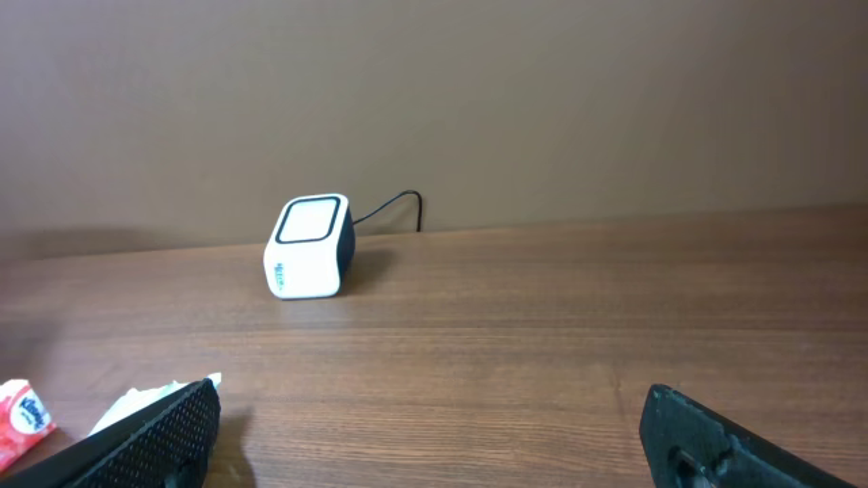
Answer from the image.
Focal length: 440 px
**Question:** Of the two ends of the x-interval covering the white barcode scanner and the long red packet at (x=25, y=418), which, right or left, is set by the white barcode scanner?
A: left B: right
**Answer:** B: right

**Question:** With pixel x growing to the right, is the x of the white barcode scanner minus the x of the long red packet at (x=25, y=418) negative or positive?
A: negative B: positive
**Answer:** B: positive

